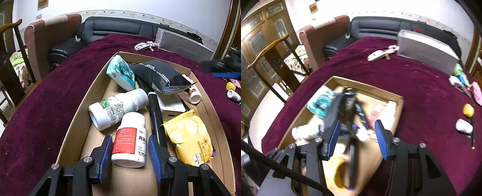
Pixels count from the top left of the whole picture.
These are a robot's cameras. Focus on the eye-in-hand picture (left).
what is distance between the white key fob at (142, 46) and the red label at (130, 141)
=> Estimated: 40.9 centimetres.
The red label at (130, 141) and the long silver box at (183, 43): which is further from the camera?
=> The long silver box is the farther one.
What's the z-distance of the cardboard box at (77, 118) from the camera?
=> That's 11.3 centimetres.
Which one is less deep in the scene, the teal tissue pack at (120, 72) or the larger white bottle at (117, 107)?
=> I'd say the larger white bottle.
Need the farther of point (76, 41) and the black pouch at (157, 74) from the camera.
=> Farther: point (76, 41)
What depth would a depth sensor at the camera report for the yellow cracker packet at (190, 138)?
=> 10.0 centimetres, roughly.
